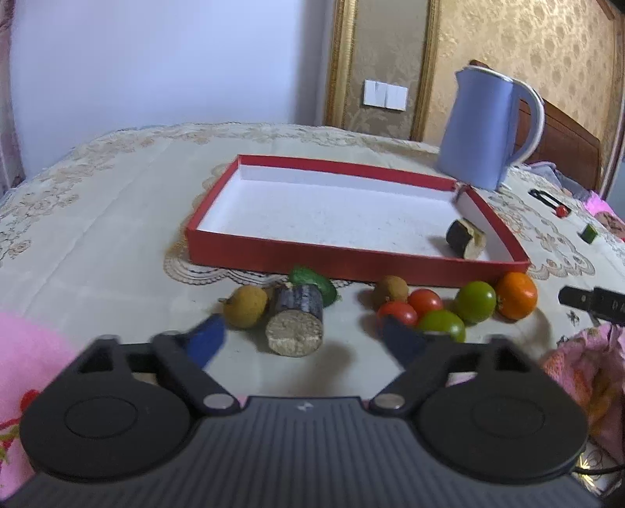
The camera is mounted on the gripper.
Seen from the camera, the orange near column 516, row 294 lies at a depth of 192 mm.
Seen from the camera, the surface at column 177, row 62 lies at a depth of 743 mm.
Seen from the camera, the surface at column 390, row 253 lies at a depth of 209 mm.
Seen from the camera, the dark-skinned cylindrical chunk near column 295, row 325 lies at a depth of 160 mm.
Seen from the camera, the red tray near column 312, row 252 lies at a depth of 211 mm.
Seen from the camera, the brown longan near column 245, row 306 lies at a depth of 170 mm.
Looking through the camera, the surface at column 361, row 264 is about 216 mm away.
